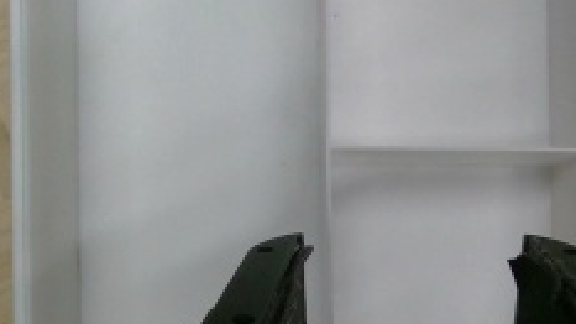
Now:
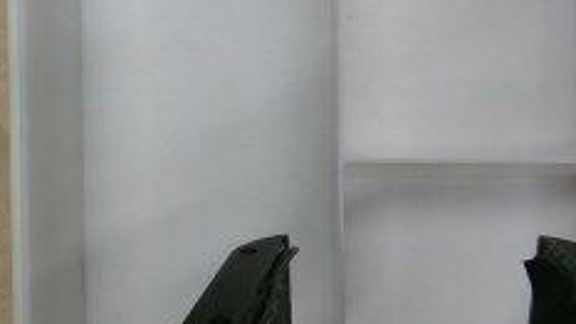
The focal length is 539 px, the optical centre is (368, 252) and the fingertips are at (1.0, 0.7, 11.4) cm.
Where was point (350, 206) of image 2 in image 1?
[337, 194]
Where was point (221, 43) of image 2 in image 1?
[213, 38]
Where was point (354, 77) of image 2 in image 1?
[341, 72]
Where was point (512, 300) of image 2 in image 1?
[488, 283]
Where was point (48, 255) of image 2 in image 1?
[47, 247]
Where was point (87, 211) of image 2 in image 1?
[83, 201]
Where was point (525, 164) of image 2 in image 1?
[500, 153]
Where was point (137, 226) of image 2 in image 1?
[133, 217]
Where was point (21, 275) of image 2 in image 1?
[21, 266]
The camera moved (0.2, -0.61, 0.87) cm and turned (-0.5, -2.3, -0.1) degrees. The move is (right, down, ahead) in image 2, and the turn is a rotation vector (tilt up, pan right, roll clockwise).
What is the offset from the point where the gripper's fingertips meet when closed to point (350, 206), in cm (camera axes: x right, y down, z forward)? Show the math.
Match in image 1: (337, 194)
Lens distortion: small
With the camera's turn undone = (337, 194) rotated by (0.5, 2.3, 0.1) degrees = (359, 189)
Disparity in y = 189 - 206 = -17 px
Pixels from centre = 189 - 252 = -63 px
Depth = (focal length · move down - pixels from centre · move ahead) / disparity = (539 · (-0.61) - (-63) · 0.87) / (-17) = (-328.79 - (-54.81)) / (-17) = -273.98 / (-17) = 16.1 cm
Right of the camera = (x - centre x) · depth / focal length = (350 - 368) · 16.1 / 539 = -0.5 cm
Down from the camera = (y - centre y) · depth / focal length = (206 - 252) · 16.1 / 539 = -1.4 cm
Offset = (right, down, depth) - fingertips = (-0.5, -1.4, 16.1) - (1.0, 0.7, 11.4) = (-1.5, -2.1, 4.7) cm
If I closed now, would that point be between the fingertips? no
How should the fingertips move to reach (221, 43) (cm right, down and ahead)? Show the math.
Match in image 1: (213, 38)
Lens distortion: small
With the camera's turn undone = (213, 38) rotated by (0.5, 2.3, 0.1) degrees = (236, 35)
Disparity in x = 236 - 221 = 15 px
Pixels from centre = 236 - 368 = -132 px
Depth = (focal length · move right - pixels from centre · move ahead) / disparity = (539 · 0.2 - (-132) · 0.87) / 15 = (107.8 - (-114.84)) / 15 = 222.64 / 15 = 14.8 cm
Right of the camera = (x - centre x) · depth / focal length = (221 - 368) · 14.8 / 539 = -4.0 cm
Down from the camera = (y - centre y) · depth / focal length = (43 - 252) · 14.8 / 539 = -5.7 cm
Offset = (right, down, depth) - fingertips = (-4.0, -5.7, 14.8) - (1.0, 0.7, 11.4) = (-5.0, -6.4, 3.4) cm
If I closed now, would that point be between the fingertips? no
